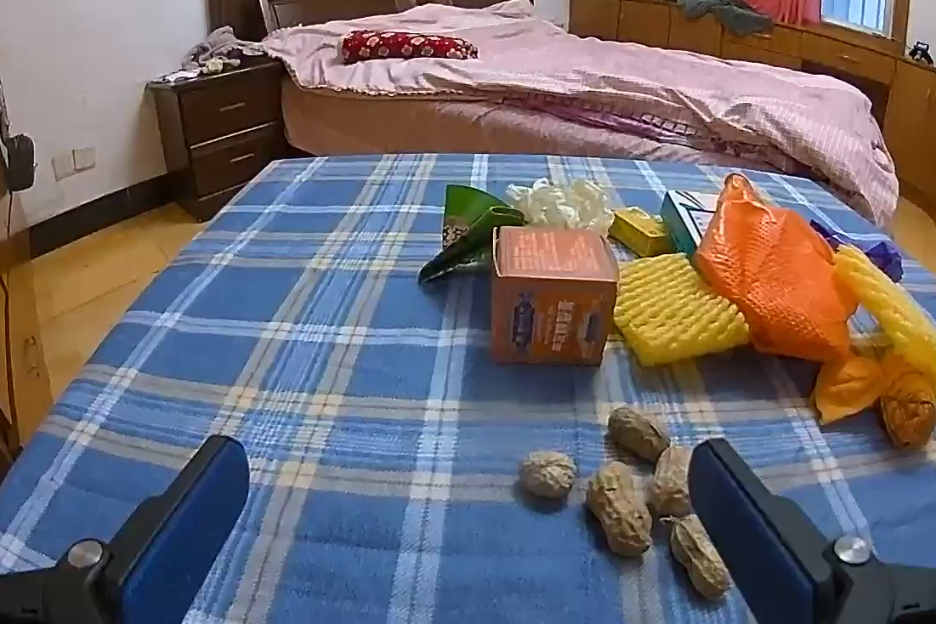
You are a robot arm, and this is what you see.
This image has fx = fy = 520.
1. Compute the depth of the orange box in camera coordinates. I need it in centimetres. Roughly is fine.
About 20 cm
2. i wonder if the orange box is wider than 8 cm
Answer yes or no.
No
